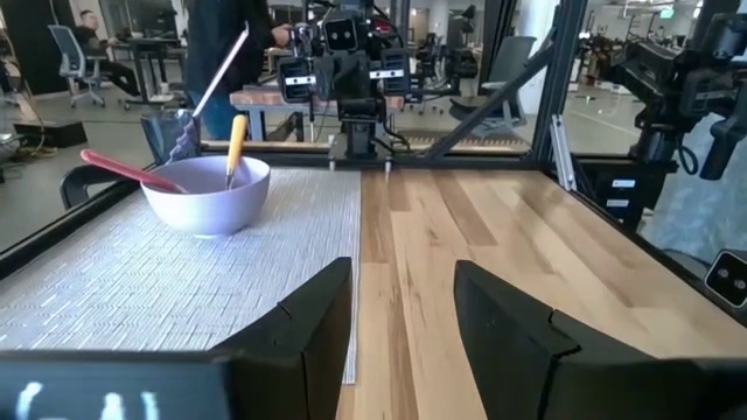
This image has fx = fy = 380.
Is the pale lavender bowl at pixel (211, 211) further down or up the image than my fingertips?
up
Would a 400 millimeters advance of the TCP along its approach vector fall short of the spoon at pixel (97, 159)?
no
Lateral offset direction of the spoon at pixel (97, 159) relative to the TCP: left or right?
left
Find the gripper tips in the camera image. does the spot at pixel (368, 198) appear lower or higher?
higher
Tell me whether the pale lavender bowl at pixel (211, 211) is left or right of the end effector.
left
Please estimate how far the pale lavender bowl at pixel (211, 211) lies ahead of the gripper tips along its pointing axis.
about 306 millimeters
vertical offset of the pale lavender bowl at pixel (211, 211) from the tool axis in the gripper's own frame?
down 87 millimeters
